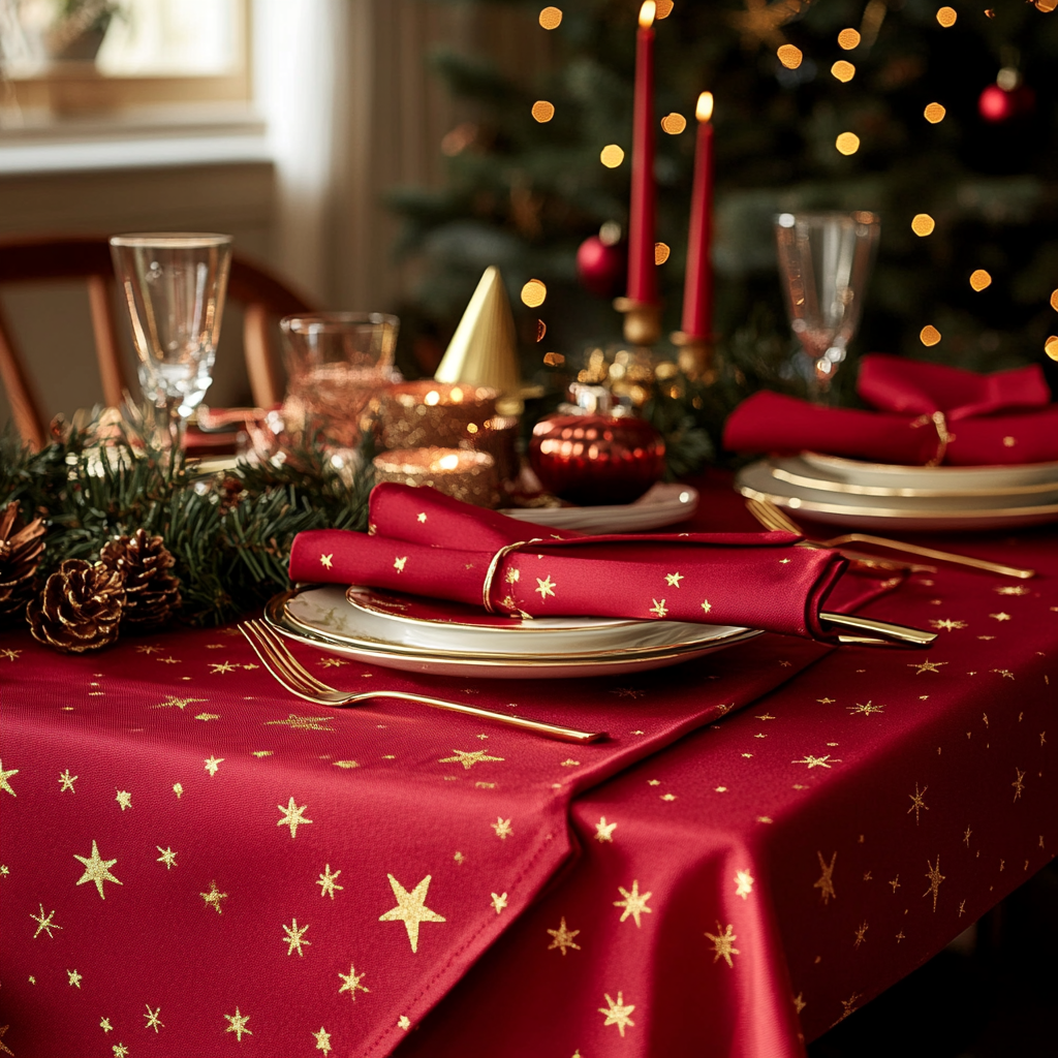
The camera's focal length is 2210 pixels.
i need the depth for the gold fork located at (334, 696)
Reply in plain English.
Close to 1173 mm.
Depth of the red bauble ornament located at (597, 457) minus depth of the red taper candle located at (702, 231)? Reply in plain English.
Looks like -354 mm.
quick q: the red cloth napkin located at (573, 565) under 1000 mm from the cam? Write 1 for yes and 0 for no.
0
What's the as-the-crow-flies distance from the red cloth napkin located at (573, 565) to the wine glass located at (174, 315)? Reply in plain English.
Best guess: 401 mm.
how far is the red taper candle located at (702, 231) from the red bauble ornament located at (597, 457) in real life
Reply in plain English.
Around 418 mm.
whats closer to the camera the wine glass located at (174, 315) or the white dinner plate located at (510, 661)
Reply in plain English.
The white dinner plate sits closer.
